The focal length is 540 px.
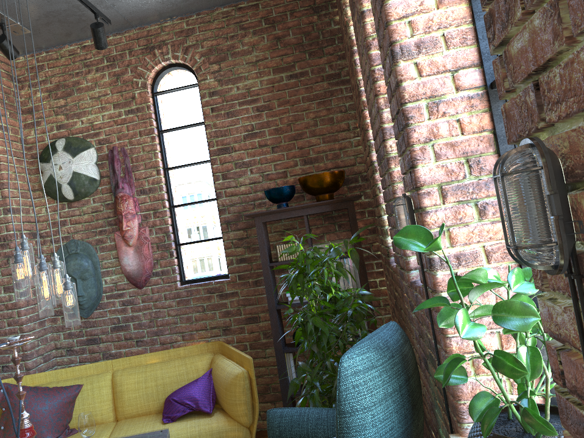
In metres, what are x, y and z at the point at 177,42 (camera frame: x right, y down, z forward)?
(-0.90, -1.40, 4.14)

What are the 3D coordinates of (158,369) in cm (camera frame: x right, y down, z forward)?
(-98, 110, 387)

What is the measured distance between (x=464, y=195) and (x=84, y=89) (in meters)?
3.50

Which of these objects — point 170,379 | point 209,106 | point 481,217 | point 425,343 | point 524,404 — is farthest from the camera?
point 209,106

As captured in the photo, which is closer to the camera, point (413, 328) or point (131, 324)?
point (413, 328)

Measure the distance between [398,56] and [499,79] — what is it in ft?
3.23

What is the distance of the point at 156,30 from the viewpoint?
416 centimetres

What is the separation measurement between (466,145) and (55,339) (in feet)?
12.2

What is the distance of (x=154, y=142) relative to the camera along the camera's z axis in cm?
416

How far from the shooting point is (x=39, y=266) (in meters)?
2.52

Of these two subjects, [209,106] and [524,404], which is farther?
[209,106]

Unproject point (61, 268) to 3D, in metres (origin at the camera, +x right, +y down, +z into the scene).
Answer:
(-1.20, 0.26, 2.70)

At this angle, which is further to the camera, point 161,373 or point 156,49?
point 156,49

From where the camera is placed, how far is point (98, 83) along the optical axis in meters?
4.20

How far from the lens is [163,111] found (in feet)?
14.1

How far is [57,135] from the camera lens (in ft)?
13.9

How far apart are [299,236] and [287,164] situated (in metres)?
0.55

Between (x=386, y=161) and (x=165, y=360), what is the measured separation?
2431mm

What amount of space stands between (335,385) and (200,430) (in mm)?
1222

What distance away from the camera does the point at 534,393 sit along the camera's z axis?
1.15 m

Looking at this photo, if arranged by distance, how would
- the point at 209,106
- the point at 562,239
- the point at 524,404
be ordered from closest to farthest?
the point at 562,239 < the point at 524,404 < the point at 209,106

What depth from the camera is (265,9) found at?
13.4ft

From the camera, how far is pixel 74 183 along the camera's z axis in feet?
13.4
